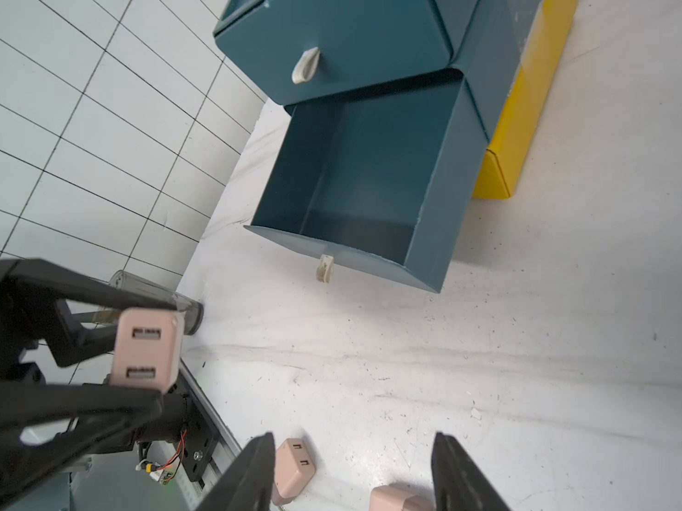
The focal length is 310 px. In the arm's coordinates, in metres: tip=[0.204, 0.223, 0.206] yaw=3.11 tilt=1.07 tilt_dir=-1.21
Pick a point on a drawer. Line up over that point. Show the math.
Drawer: pixel (378, 164)
Going straight down, the gripper lands at: (501, 452)
Error right in the image ≈ -0.042 m
Error up in the image ≈ 0.218 m
Image right, in the arm's axes = (cos(yaw), sin(yaw)) = (cos(3.11), sin(3.11)) = (-1.000, 0.032)
Image up, in the arm's axes = (-sin(yaw), cos(yaw)) = (-0.032, -1.000)
Move = error right × image right + error up × image up = -0.042 × (-1.000, 0.032) + 0.218 × (-0.032, -1.000) = (0.035, -0.219) m
Target = tip + move = (0.204, 0.223) + (0.035, -0.219) = (0.239, 0.004) m
Distance to move = √(0.035² + (-0.219)²) = 0.222 m
Lined up already (within 0.02 m)? 0.222 ≥ 0.02, so no
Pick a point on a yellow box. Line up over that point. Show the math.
Yellow box: pixel (507, 150)
Going straight down, the gripper lands at: (501, 452)
Error right in the image ≈ 0.058 m
Error up in the image ≈ 0.211 m
Image right, in the arm's axes = (cos(yaw), sin(yaw)) = (cos(3.11), sin(3.11)) = (-1.000, 0.032)
Image up, in the arm's axes = (-sin(yaw), cos(yaw)) = (-0.032, -1.000)
Move = error right × image right + error up × image up = 0.058 × (-1.000, 0.032) + 0.211 × (-0.032, -1.000) = (-0.065, -0.209) m
Target = tip + move = (0.204, 0.223) + (-0.065, -0.209) = (0.139, 0.014) m
Distance to move = √((-0.065)² + (-0.209)²) = 0.219 m
Lined up already (within 0.02 m)? 0.219 ≥ 0.02, so no
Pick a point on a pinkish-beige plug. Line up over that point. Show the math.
Pinkish-beige plug: pixel (295, 467)
Going straight down, the gripper lands at: (501, 452)
Error right in the image ≈ -0.195 m
Error up in the image ≈ -0.014 m
Image right, in the arm's axes = (cos(yaw), sin(yaw)) = (cos(3.11), sin(3.11)) = (-1.000, 0.032)
Image up, in the arm's axes = (-sin(yaw), cos(yaw)) = (-0.032, -1.000)
Move = error right × image right + error up × image up = -0.195 × (-1.000, 0.032) + (-0.014) × (-0.032, -1.000) = (0.195, 0.008) m
Target = tip + move = (0.204, 0.223) + (0.195, 0.008) = (0.399, 0.231) m
Distance to move = √(0.195² + 0.008²) = 0.195 m
Lined up already (within 0.02 m)? 0.195 ≥ 0.02, so no
